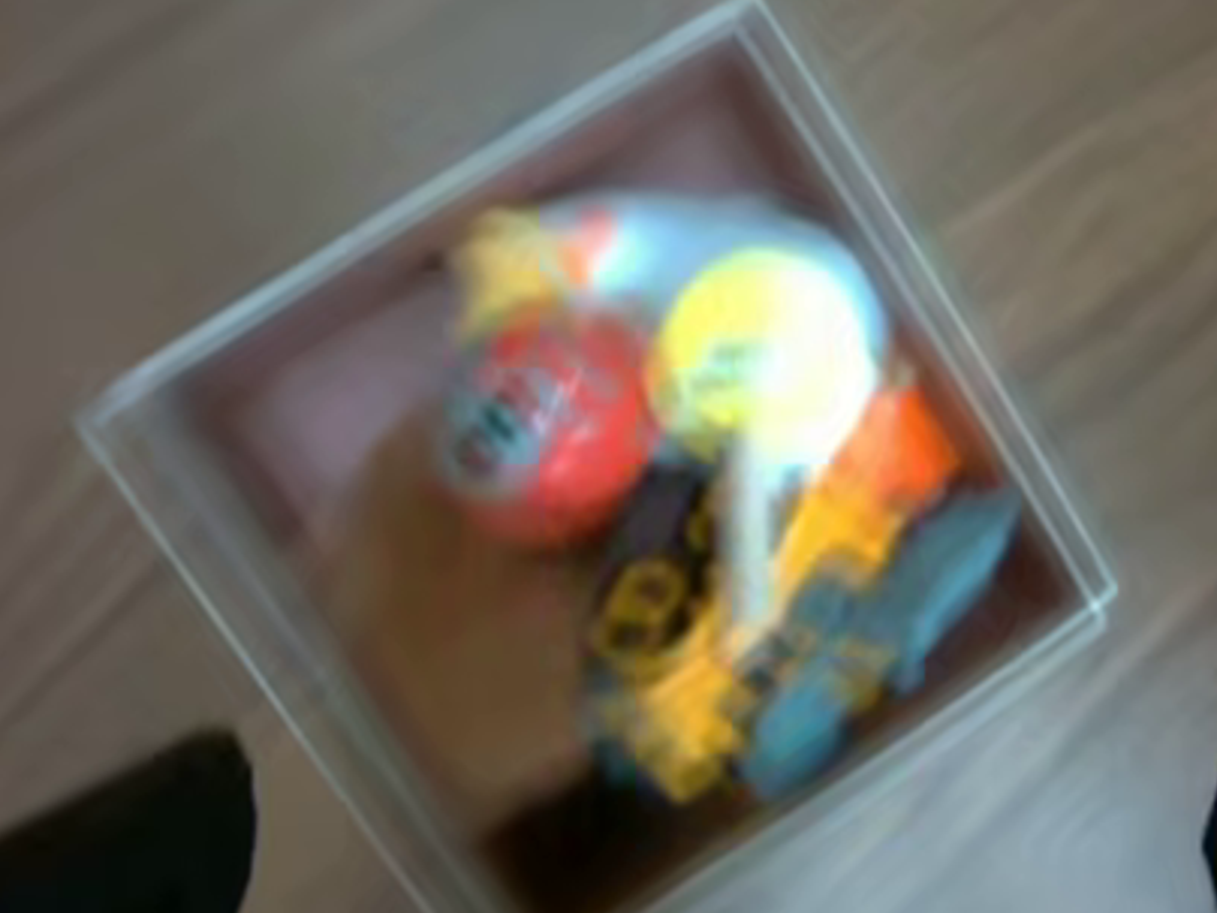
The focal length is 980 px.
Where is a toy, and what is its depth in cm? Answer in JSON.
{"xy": [546, 438], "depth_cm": 24.4}
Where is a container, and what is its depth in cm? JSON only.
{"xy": [233, 432], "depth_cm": 32.3}
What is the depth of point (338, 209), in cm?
32.5
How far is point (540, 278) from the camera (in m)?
0.280
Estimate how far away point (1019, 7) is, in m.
0.348
